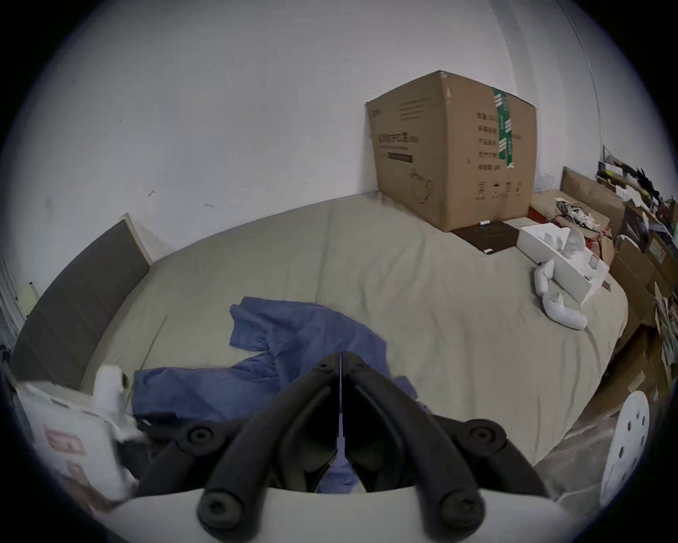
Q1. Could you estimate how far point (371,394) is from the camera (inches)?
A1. 2.7 in

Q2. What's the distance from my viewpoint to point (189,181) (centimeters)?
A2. 79.1 cm

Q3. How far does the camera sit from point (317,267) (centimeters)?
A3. 51.8 cm

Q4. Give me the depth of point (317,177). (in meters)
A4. 0.961 m

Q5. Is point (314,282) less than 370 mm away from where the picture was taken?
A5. No

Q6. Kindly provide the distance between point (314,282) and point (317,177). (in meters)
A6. 0.713 m

